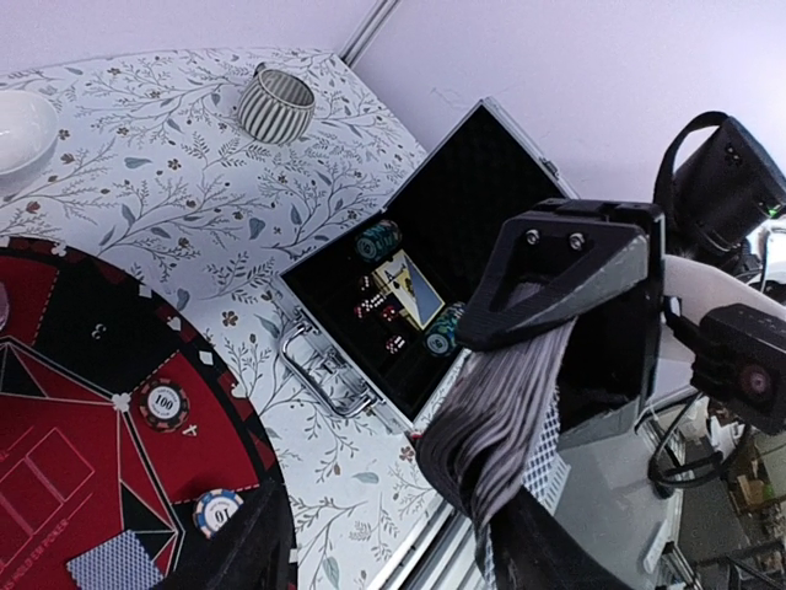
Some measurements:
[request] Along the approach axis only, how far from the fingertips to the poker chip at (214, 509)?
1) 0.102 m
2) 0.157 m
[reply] 1
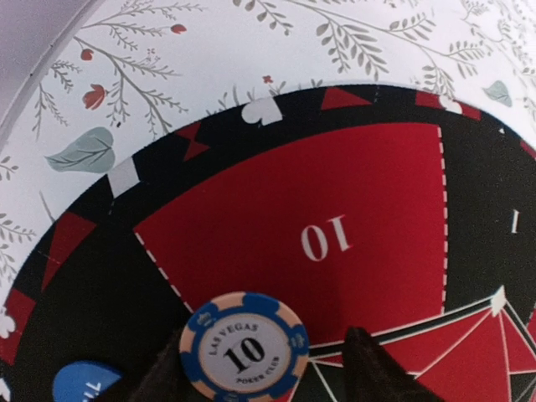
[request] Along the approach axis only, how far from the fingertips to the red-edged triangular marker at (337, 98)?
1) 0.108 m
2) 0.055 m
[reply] 2
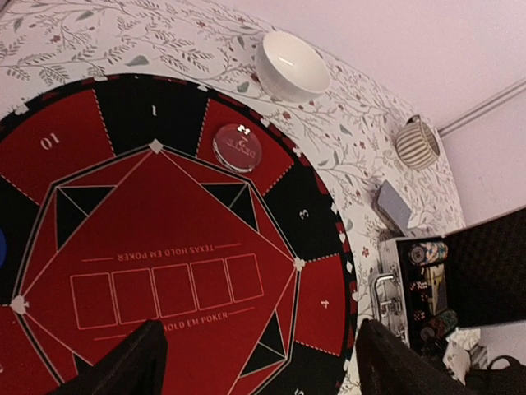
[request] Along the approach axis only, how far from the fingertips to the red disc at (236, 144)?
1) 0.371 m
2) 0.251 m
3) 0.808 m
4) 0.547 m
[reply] 2
